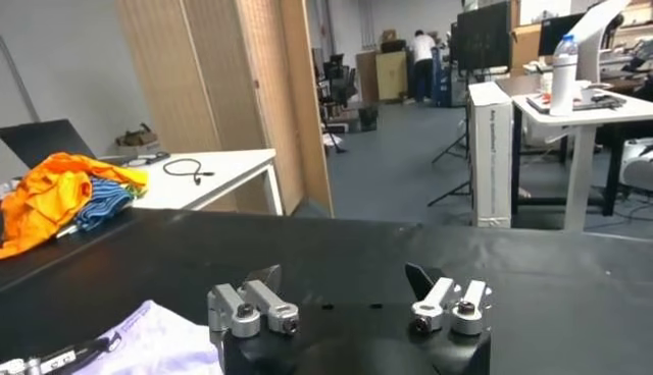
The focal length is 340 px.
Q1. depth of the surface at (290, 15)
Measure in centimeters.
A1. 216.7 cm.

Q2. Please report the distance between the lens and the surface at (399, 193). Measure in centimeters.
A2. 283.8 cm.

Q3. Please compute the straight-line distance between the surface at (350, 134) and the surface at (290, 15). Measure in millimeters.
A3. 3118 mm.

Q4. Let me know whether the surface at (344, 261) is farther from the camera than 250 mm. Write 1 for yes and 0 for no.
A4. 1

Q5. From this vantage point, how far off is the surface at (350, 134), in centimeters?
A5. 522.0 cm.

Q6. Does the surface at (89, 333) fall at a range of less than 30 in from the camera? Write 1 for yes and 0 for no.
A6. 1

